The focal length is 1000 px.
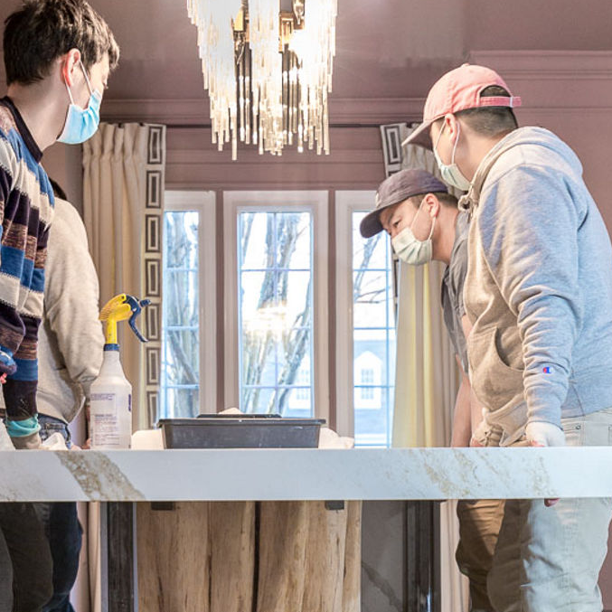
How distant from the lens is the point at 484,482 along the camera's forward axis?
1.25 meters

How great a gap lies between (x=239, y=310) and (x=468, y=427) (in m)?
2.13

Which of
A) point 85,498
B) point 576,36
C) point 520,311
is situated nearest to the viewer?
point 85,498

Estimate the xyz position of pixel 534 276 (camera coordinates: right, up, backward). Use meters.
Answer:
(0.38, 0.05, -1.67)

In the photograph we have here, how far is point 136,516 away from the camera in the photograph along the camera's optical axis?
152cm

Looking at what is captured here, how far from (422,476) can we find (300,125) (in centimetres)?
194

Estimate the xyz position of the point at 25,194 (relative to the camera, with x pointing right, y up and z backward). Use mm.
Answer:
(-453, 180, -1613)

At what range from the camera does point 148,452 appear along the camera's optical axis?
122 centimetres

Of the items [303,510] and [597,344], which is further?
[597,344]

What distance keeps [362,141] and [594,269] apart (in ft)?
9.77

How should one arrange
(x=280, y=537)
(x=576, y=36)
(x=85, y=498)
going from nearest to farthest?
(x=85, y=498) < (x=280, y=537) < (x=576, y=36)

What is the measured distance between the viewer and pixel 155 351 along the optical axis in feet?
14.4

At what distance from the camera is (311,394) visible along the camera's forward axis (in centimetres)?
459

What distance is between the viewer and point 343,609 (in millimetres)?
1467

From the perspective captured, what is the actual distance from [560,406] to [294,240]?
3157 millimetres

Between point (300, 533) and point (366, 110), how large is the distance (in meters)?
3.48

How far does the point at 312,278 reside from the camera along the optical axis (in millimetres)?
4661

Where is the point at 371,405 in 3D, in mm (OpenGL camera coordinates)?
(298, -456, -4590)

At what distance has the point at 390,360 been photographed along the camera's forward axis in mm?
4611

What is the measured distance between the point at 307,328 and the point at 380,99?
1.10 metres

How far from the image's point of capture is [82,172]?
14.9 feet

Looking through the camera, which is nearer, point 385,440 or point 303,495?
point 303,495

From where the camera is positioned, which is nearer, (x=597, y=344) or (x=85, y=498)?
(x=85, y=498)
